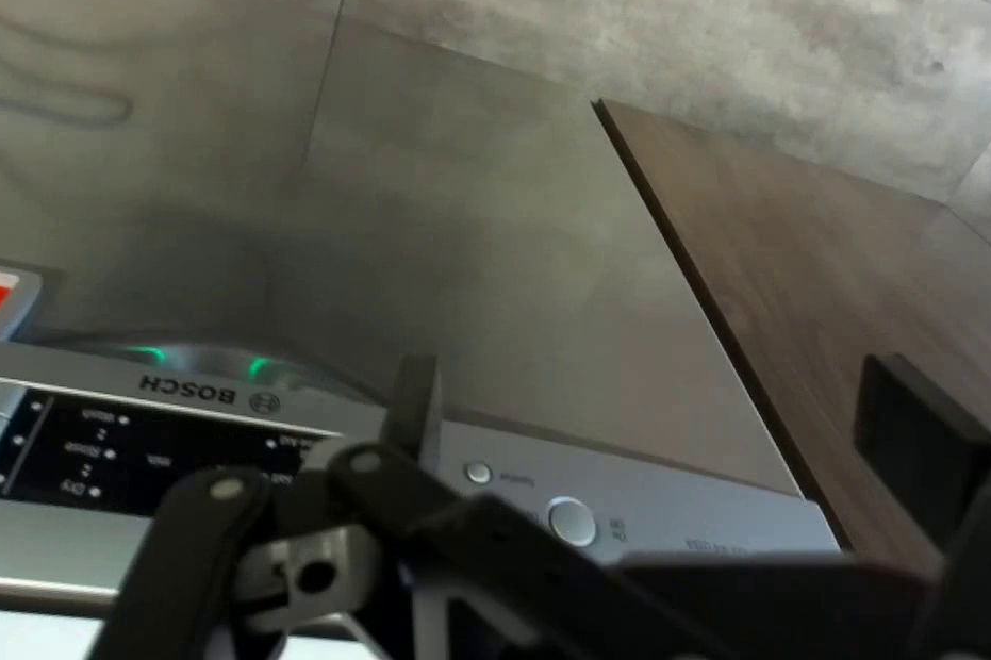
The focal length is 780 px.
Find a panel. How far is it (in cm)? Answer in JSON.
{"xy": [65, 538], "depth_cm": 24.3}
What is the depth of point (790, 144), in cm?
107.3
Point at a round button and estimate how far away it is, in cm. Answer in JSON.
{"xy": [574, 522], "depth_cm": 31.9}
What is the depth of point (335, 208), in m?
0.49
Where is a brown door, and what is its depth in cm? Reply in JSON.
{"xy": [809, 267], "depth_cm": 68.0}
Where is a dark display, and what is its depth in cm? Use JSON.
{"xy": [161, 442], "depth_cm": 27.9}
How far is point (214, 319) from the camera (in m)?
0.36
